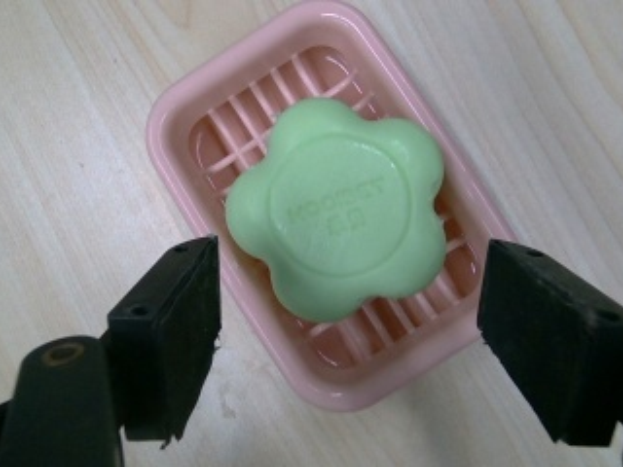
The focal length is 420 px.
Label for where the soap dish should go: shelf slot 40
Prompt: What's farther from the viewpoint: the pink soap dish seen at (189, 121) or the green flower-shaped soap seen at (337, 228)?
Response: pink soap dish

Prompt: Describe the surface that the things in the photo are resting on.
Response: They are on a light surface with a wood-grain pattern.

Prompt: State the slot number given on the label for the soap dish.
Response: Slot 40

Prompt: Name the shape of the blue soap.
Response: The soap is green, and it's flower-shaped.

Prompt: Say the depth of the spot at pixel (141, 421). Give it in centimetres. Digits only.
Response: 7.0

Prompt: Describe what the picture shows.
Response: A green flower-shaped soap sits in a pink slotted dish on a light wood-grain surface, between two black gripper fingers.

